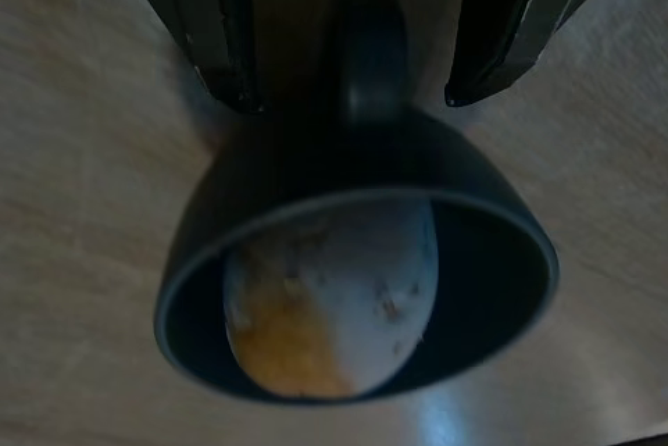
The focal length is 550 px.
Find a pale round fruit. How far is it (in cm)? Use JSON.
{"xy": [328, 291], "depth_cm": 12.7}
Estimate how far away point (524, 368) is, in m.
0.309
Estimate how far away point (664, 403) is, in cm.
37.9
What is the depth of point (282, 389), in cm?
14.0
